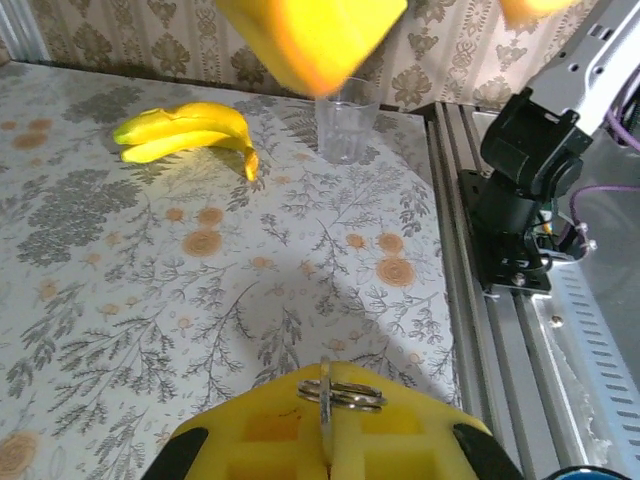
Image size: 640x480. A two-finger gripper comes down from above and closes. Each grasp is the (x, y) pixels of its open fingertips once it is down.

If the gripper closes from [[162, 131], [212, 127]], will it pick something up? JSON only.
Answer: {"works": false, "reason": "too_narrow"}

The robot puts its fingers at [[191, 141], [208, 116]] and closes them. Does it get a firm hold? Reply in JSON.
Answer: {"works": true}

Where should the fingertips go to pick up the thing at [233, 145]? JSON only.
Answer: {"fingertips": [[231, 158], [265, 161]]}

